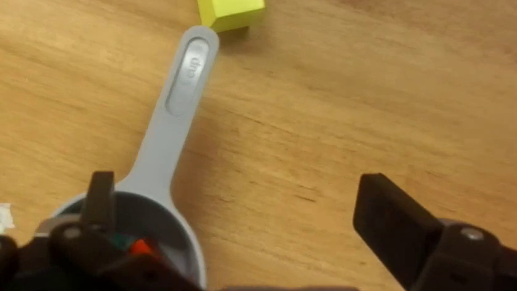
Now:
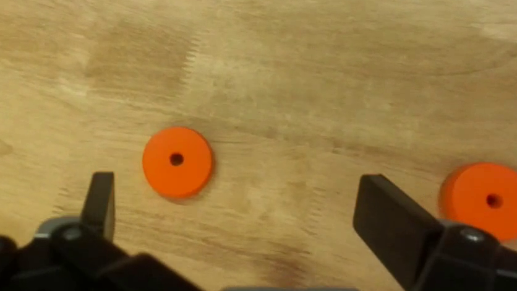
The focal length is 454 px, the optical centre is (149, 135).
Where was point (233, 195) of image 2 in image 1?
out of view
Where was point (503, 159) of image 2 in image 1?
out of view
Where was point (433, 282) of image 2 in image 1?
on the gripper
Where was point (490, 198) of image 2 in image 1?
out of view
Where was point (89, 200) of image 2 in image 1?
on the gripper
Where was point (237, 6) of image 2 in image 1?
out of view
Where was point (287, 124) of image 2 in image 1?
out of view
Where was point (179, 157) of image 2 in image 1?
out of view
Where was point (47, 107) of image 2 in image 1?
out of view
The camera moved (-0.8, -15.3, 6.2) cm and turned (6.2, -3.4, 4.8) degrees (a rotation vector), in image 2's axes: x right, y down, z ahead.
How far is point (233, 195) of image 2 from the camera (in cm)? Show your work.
Same point in image 1: out of view, so can't triangulate
Estimated depth ≈ 23.6 cm
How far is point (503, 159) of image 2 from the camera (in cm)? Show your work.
Same point in image 1: out of view, so can't triangulate
Estimated depth ≈ 22.1 cm
